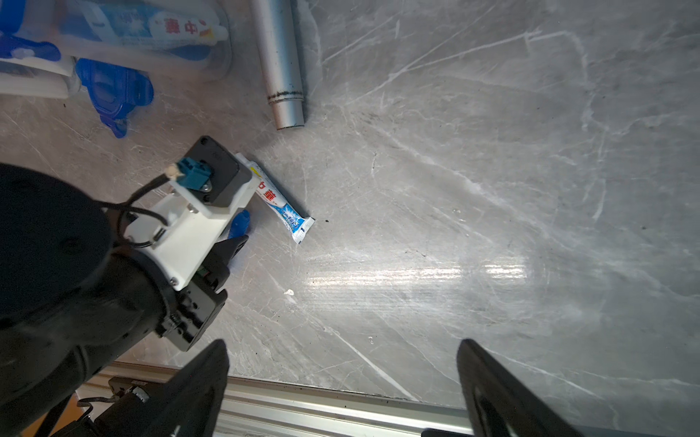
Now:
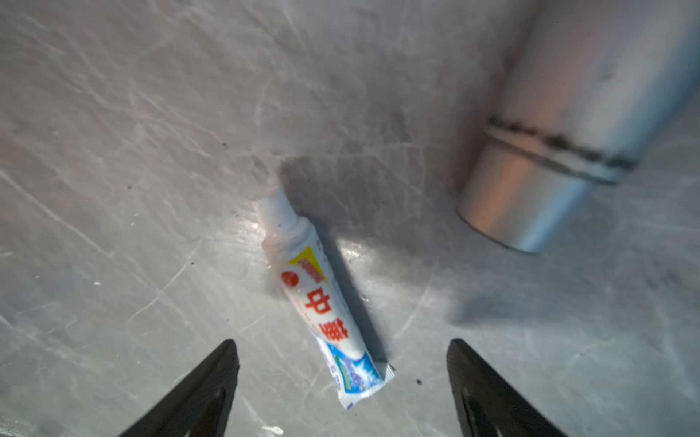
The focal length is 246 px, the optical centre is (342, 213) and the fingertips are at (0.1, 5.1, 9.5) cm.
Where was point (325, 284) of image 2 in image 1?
[261, 178]
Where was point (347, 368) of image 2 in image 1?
[283, 213]
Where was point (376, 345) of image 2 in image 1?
[301, 209]
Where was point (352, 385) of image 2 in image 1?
[292, 225]
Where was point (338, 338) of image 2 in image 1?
[272, 198]
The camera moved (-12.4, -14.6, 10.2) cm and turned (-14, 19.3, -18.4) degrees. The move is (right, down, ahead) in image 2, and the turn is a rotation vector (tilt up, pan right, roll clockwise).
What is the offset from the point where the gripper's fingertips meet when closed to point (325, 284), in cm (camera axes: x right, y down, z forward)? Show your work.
Same point in image 1: (261, 178)
Lens distortion: small
With the camera's turn undone = (261, 178) rotated by (14, -19.3, 18.4) degrees = (173, 52)
Disparity in y = 52 - 284 = -232 px
Pixels from centre = 52 - 213 = -161 px
Depth = (focal length * move down - pixels from centre * move ahead) / disparity = (246 * (-14.6) - (-161) * 10.2) / (-232) = (-3591.6 - (-1642.2)) / (-232) = -1949.4 / (-232) = 8.4 cm
Right of the camera = (x - centre x) * depth / focal length = (325 - 342) * 8.4 / 246 = -0.6 cm
Down from the camera = (y - centre y) * depth / focal length = (284 - 213) * 8.4 / 246 = 2.4 cm
From the fingertips = (right, down, depth) - fingertips = (-0.6, 2.4, 8.4) - (0.1, 5.1, 9.5) = (-0.7, -2.7, -1.1) cm
If I closed now, would that point be between the fingertips? no
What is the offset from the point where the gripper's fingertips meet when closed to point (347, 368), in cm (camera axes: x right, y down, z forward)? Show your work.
Same point in image 1: (283, 213)
Lens distortion: small
With the camera's turn undone = (283, 213) rotated by (14, -19.3, 18.4) degrees = (194, 109)
Disparity in y = 109 - 368 = -259 px
Pixels from centre = 109 - 213 = -104 px
Depth = (focal length * move down - pixels from centre * move ahead) / disparity = (246 * (-14.6) - (-104) * 10.2) / (-259) = (-3591.6 - (-1060.8)) / (-259) = -2530.8 / (-259) = 9.8 cm
Right of the camera ~ 0.2 cm
Down from the camera ~ 5.8 cm
From the fingertips = (right, down, depth) - fingertips = (0.2, 5.8, 9.8) - (0.1, 5.1, 9.5) = (0.1, 0.7, 0.3) cm
If I closed now, would that point be between the fingertips? yes
